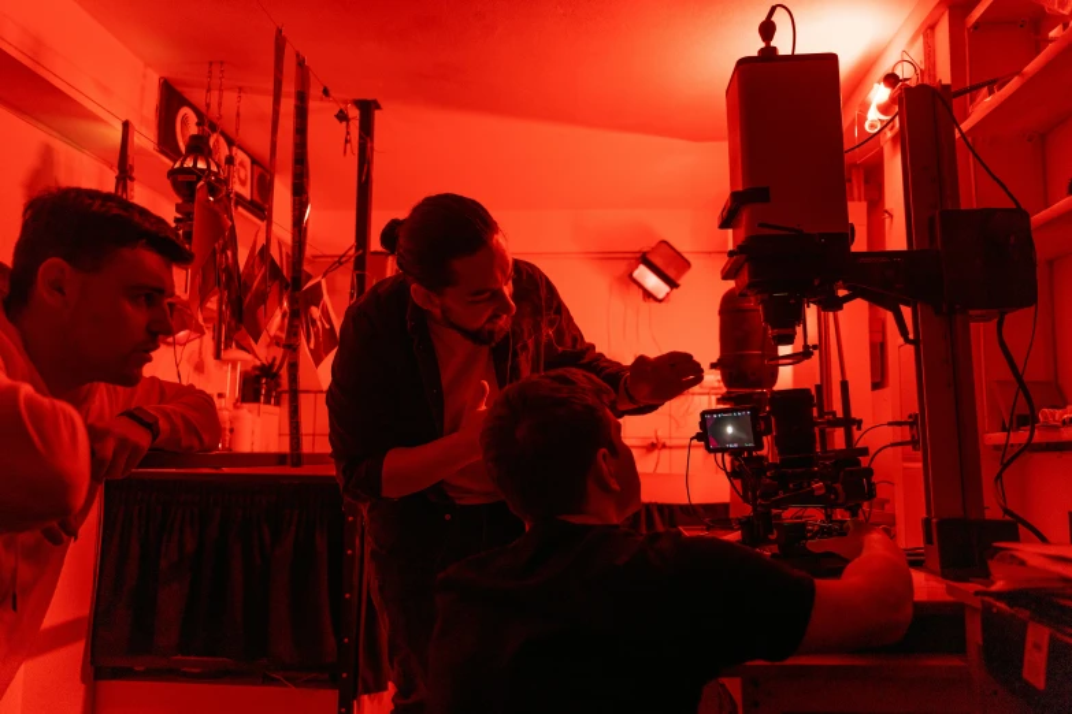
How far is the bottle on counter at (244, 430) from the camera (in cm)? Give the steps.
Edge pixels: (245, 403), (241, 452)
Real size ≈ 18.8 cm
Apparent size = √((245 - 241)² + (452 - 403)²) = 49 px
Focal length ≈ 760 px
Distance from the camera = focal length × real size / apparent size = 760 × 18.8 / 49 = 291.6 cm
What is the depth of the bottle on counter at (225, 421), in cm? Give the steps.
Edge pixels: (223, 392), (227, 451)
Real size ≈ 22.1 cm
Apparent size = √((227 - 223)² + (451 - 392)²) = 59 px
Distance from the camera = focal length × real size / apparent size = 760 × 22.1 / 59 = 284.7 cm
